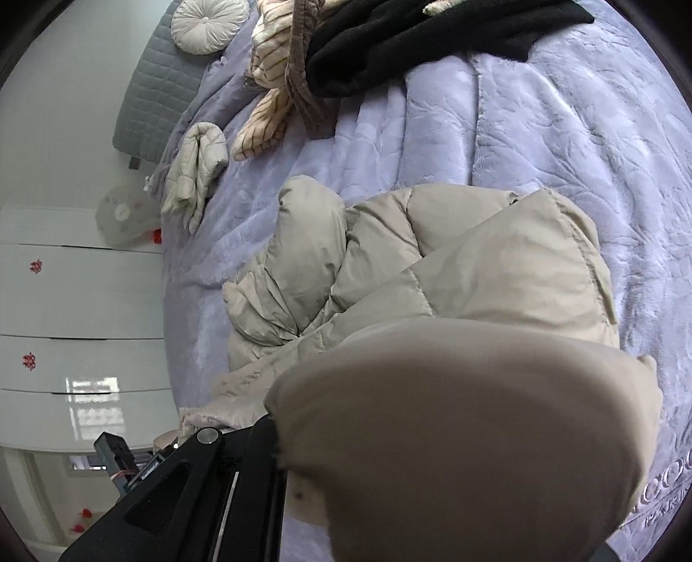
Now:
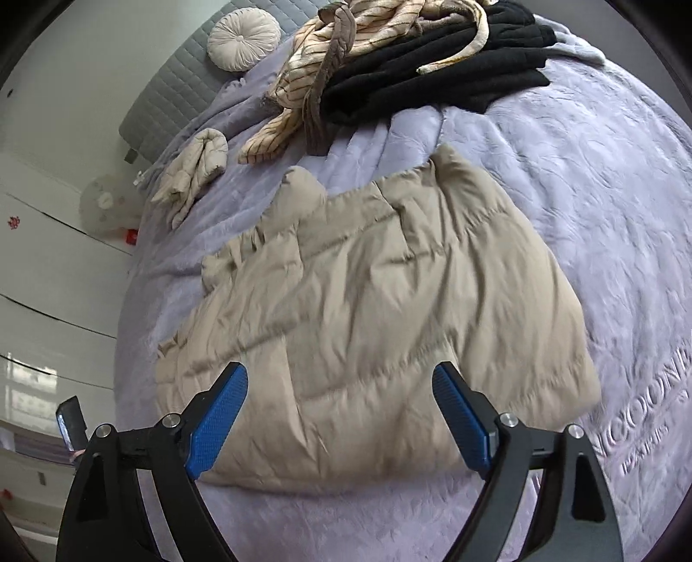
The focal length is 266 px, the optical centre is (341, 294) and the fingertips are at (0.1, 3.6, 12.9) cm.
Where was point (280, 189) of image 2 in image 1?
[280, 218]
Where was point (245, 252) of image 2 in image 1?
[261, 296]
